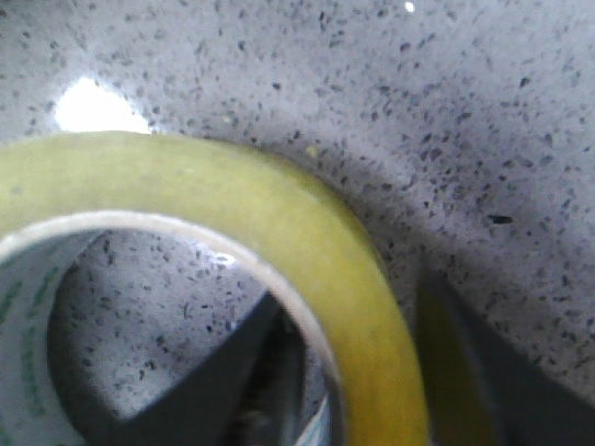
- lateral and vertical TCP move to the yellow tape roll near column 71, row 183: 51 mm left and 35 mm up
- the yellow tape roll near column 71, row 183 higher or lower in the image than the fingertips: higher
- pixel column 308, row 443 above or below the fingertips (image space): below
